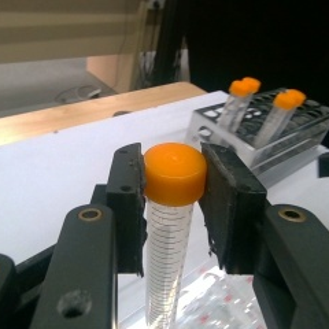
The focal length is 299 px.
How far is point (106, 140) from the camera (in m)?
0.44
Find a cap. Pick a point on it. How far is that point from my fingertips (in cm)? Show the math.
Where the fingertips would meet: pixel (167, 169), depth ≈ 11.2 cm
Cap: pixel (176, 173), depth ≈ 9.6 cm
Forward = object depth - fingertip depth = 9.6 - 11.2 = -1.6 cm
Right of the fingertips ≈ 0.1 cm
Down from the fingertips ≈ 0.1 cm
Total distance = √(forward² + right² + down²) = √((-1.6)² + 0.1² + 0.1²) = 1.6 cm
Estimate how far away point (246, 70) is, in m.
1.30
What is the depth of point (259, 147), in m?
0.35
